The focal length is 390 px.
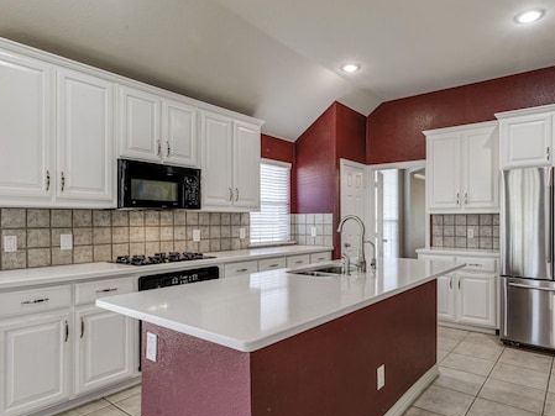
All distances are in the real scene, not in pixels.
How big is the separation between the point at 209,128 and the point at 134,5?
1268 mm

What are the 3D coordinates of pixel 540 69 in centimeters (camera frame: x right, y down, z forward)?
(285, -150, 387)

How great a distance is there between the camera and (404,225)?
6819mm

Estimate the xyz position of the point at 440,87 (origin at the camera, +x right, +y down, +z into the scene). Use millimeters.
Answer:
(2007, -1486, 4514)

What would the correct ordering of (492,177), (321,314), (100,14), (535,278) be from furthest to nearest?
1. (492,177)
2. (535,278)
3. (100,14)
4. (321,314)

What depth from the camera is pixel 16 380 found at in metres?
2.42

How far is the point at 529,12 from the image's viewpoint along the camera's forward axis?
2845 millimetres

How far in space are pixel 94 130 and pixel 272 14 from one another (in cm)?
164

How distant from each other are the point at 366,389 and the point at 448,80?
367 cm

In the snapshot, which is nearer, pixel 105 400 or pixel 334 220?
pixel 105 400

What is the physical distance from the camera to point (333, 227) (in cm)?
488

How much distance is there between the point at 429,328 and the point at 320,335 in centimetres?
151

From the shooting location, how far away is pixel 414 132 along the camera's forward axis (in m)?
4.84

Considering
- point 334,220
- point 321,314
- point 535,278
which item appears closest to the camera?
point 321,314

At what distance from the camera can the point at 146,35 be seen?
308 centimetres

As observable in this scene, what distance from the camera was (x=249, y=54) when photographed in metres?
3.66

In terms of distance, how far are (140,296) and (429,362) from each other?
2179mm

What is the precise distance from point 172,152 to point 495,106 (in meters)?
3.56

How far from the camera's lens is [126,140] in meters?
3.20

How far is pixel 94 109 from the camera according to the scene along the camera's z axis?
2998mm

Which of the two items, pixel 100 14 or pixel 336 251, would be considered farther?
pixel 336 251

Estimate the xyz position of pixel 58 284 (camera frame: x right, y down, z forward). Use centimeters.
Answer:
(-135, 48, 257)

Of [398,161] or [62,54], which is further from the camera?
[398,161]
